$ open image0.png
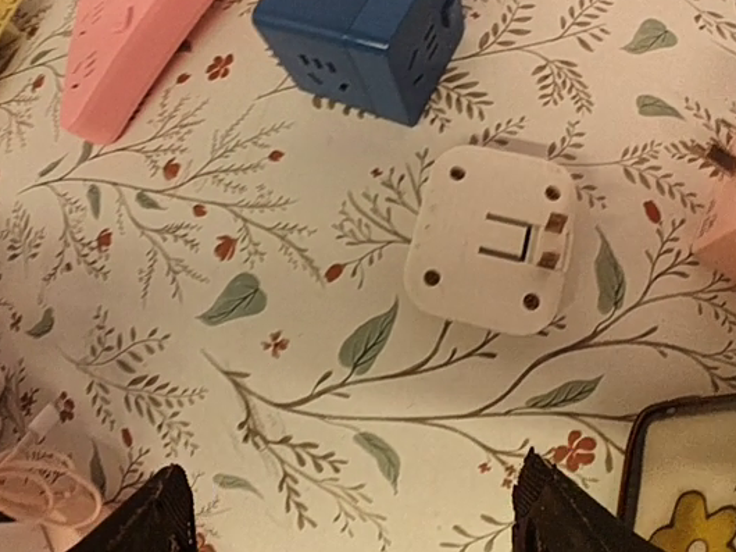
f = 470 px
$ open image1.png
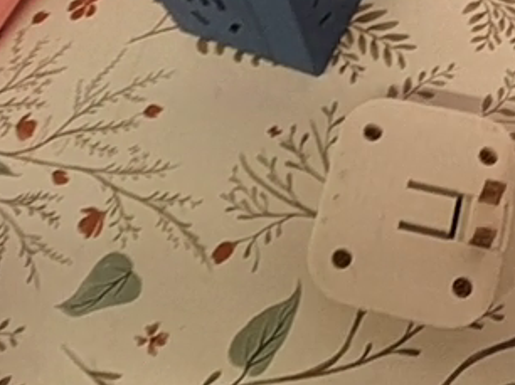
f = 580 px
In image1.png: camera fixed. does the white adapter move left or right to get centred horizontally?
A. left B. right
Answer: A.
